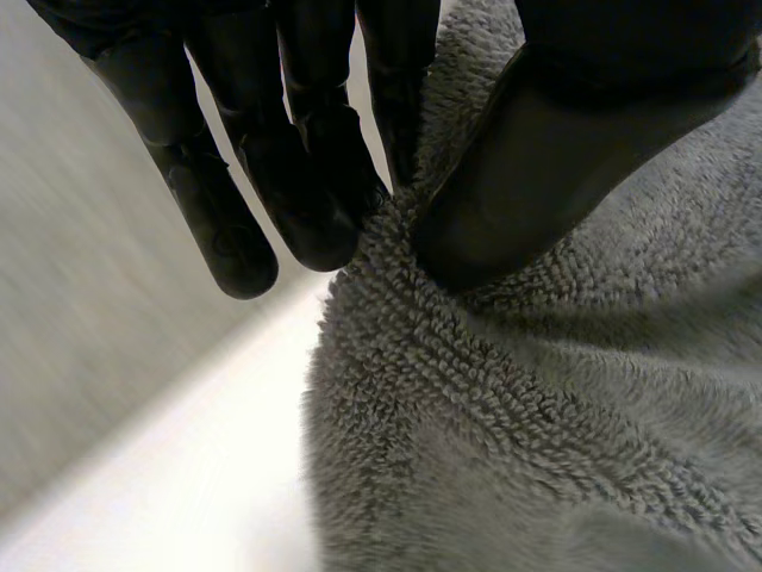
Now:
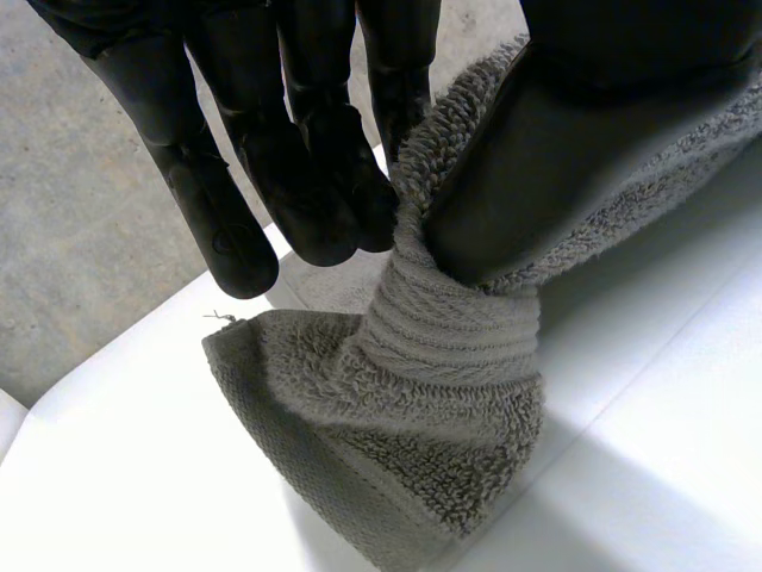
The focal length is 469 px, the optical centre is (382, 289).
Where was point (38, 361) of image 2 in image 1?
out of view
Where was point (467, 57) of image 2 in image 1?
hidden
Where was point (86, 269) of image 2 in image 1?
out of view
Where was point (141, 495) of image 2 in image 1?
out of view
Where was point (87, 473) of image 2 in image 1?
out of view
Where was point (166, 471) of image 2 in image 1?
out of view
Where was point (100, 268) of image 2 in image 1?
out of view
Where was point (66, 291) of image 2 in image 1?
out of view
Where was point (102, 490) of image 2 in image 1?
out of view
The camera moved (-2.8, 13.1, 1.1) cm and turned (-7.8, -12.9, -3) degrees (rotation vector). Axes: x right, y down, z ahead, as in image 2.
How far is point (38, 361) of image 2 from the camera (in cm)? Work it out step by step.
Match in image 1: out of view, so can't triangulate
Depth ~ 55.3 cm
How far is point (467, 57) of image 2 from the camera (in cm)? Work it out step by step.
Match in image 1: hidden, so can't triangulate
Depth ~ 70.1 cm
